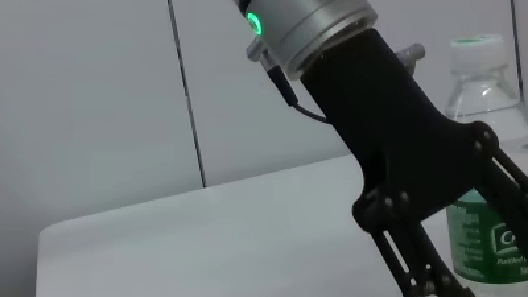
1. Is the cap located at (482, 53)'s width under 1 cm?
nope
